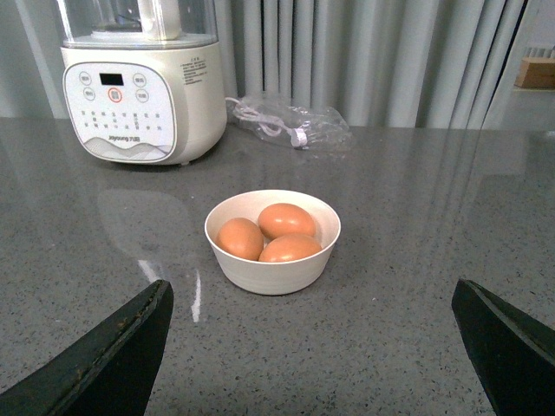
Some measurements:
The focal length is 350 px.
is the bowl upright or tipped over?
the bowl is sitting upright on the table.

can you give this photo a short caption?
a white bowl of brown eggs on a dark speckled table with a kitchen appliance behind it.

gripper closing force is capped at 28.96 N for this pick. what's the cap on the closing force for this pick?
28.96 N

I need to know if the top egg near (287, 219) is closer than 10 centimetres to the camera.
No.

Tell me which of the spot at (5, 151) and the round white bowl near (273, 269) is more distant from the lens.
The spot at (5, 151).

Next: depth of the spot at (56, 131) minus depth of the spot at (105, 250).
Approximately 33.3 centimetres.

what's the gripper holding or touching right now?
the gripper isn't holding anything; its jaws are open and empty.

